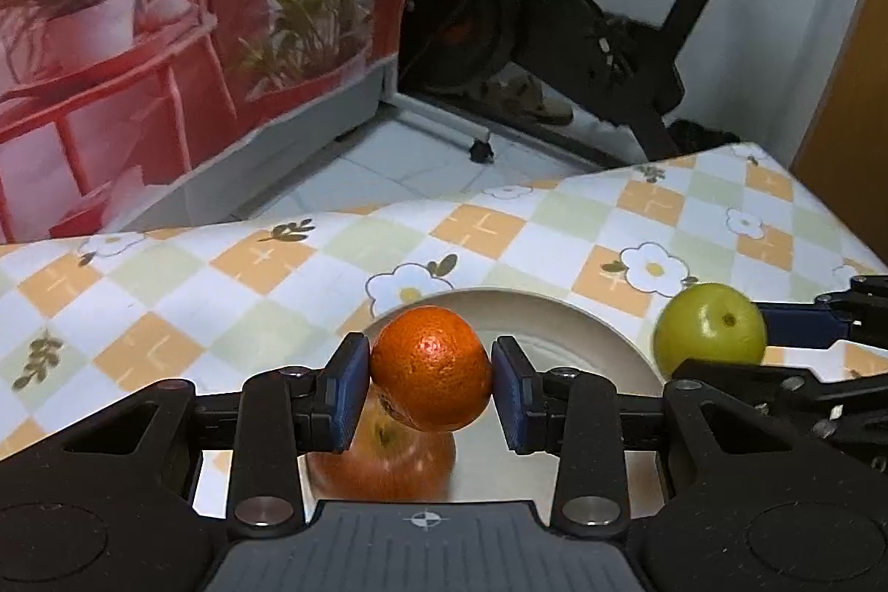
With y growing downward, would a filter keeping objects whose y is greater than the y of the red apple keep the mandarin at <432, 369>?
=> no
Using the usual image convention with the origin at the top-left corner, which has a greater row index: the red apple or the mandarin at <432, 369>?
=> the red apple
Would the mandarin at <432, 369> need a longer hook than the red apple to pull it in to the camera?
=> no
